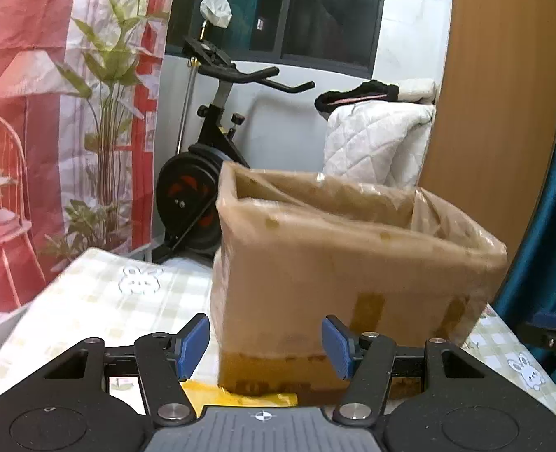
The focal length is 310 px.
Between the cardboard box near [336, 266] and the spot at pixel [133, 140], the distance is 981 millimeters.
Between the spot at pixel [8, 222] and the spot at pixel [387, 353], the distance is 924 millimeters.
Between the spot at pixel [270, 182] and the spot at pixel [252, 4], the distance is 1626 millimeters.
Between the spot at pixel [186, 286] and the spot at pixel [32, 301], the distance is 653 millimeters.
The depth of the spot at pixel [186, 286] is 501 millimeters.
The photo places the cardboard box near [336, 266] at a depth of 226 millimeters.
